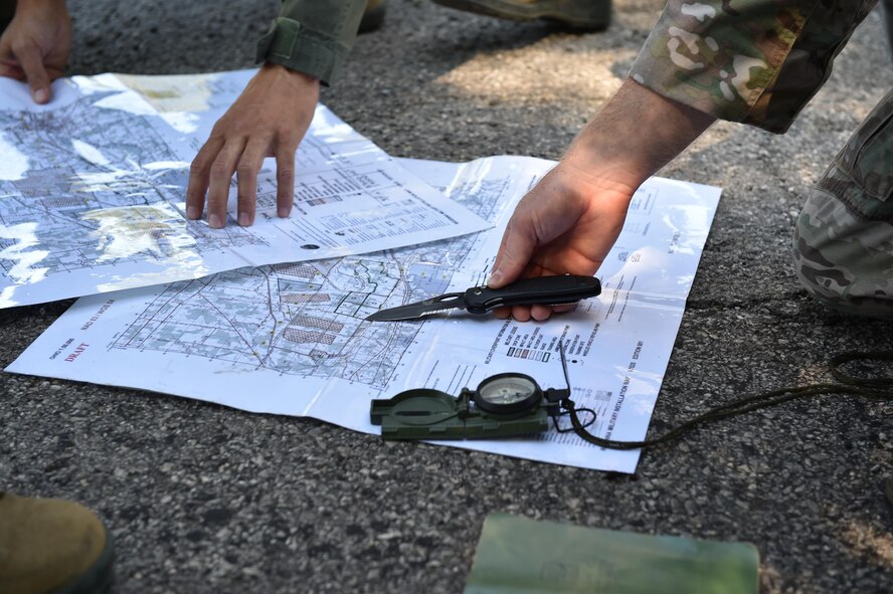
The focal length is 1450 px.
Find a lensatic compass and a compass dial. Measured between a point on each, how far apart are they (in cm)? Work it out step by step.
Lensatic compass: pixel (477, 409), depth ≈ 104.8 cm
Compass dial: pixel (508, 393), depth ≈ 105.0 cm
Difference across the image ≈ 2.5 cm
Depth difference = 105.0 - 104.8 = 0.2 cm
Distance = √(difference across the image² + depth difference²) = √(2.5² + 0.2²) = 2.5 cm
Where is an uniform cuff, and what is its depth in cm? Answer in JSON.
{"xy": [302, 49], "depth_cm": 138.5}
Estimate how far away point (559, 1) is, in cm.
186.1
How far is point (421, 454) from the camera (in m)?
1.038
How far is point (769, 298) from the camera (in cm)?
122.2
